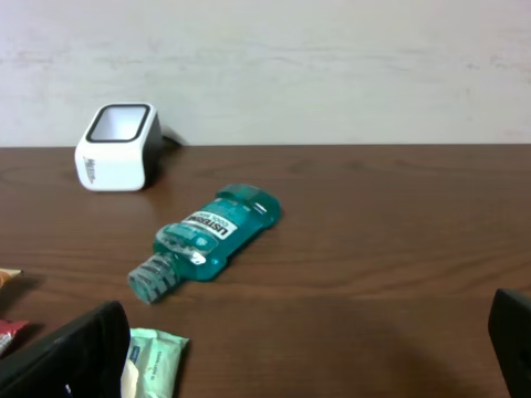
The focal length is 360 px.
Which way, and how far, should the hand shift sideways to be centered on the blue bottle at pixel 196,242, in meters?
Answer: 0.098 meters left, roughly.
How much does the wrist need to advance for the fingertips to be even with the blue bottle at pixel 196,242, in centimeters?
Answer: About 21.4 centimeters.
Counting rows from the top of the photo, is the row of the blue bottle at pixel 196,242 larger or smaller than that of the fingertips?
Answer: The row number is smaller for the blue bottle at pixel 196,242.
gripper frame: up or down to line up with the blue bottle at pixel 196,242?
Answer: It's down in the gripper's frame.
